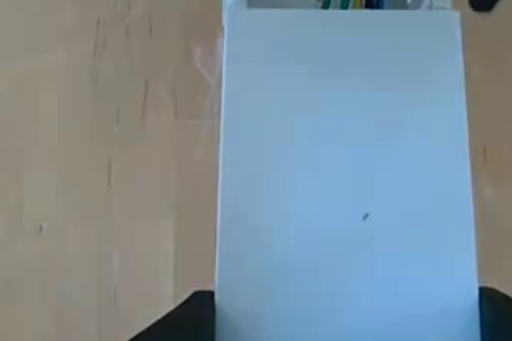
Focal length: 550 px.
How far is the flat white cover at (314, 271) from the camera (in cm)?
10.3
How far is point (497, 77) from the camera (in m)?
0.17
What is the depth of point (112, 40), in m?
0.17
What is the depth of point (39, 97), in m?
0.16
